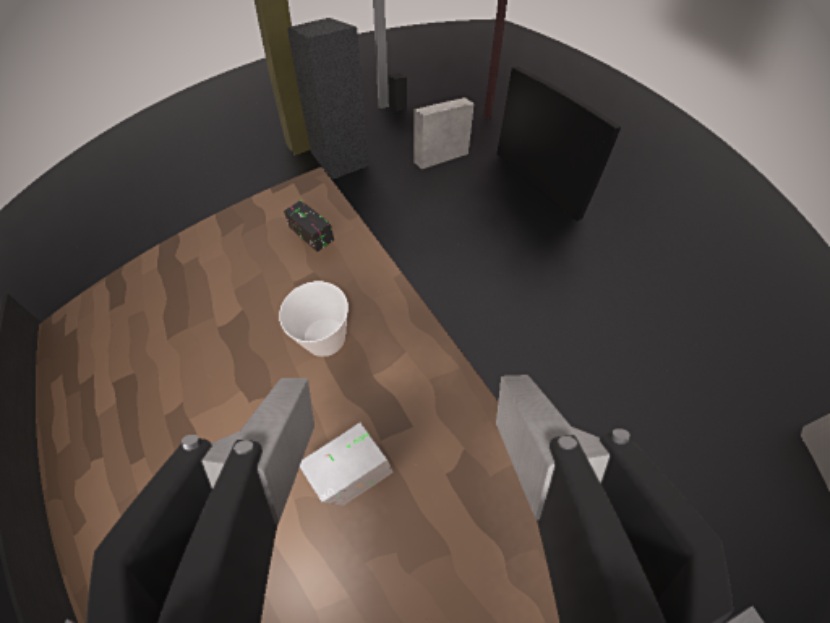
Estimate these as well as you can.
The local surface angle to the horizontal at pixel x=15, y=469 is 90 deg.
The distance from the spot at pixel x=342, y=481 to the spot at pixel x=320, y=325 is 28.1 centimeters.
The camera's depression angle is 58 deg.
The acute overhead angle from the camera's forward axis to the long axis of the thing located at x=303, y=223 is 46 deg.
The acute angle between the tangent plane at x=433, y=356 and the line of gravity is 90 deg.
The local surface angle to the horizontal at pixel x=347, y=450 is 0 deg.
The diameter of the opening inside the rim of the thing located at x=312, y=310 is 9.5 centimeters.
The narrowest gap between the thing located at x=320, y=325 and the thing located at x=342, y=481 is 13.3 centimeters.
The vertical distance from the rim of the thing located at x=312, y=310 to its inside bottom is 7.6 centimeters.
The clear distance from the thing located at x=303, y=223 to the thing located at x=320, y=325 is 13.2 centimeters.
